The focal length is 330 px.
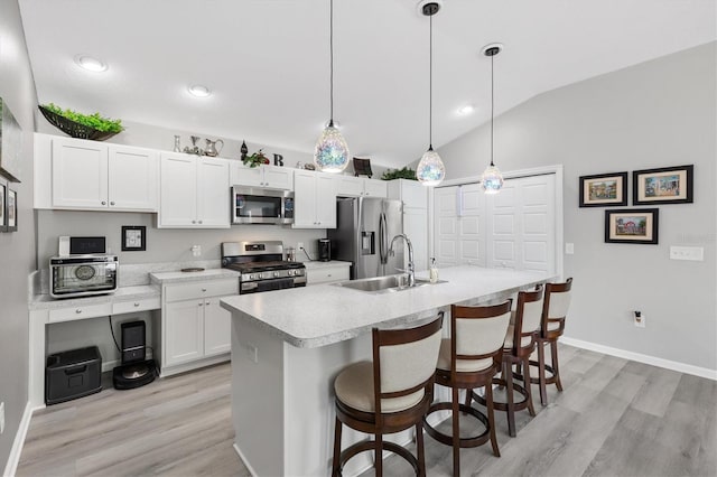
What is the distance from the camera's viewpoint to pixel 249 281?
3539 millimetres

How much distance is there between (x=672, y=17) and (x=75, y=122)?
5.17 meters

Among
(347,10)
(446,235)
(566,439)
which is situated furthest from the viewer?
(446,235)

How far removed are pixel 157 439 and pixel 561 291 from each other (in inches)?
118

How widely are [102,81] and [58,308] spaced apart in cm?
193

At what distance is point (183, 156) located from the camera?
340 centimetres

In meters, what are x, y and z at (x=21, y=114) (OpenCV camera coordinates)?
(-2.19, -0.81, 2.17)

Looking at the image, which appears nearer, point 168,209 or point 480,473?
point 480,473

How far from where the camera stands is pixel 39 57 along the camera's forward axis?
2.56 m

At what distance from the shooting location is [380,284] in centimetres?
282

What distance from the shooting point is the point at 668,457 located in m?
2.03

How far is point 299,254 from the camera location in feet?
15.2

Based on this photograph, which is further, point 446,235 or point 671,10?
point 446,235

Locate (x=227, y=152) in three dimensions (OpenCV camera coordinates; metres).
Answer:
(-1.57, -1.03, 4.02)

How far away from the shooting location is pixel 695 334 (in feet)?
10.5

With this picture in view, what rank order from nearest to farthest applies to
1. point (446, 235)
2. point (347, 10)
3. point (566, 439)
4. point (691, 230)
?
point (566, 439)
point (347, 10)
point (691, 230)
point (446, 235)

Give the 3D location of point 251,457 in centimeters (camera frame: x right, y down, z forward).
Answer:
(-60, 123, 187)

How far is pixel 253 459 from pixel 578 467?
6.12 feet

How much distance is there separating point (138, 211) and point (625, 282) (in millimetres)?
5081

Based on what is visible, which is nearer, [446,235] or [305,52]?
[305,52]

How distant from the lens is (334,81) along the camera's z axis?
3.44m

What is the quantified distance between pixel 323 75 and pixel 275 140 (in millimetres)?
1262

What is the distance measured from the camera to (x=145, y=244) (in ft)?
11.4
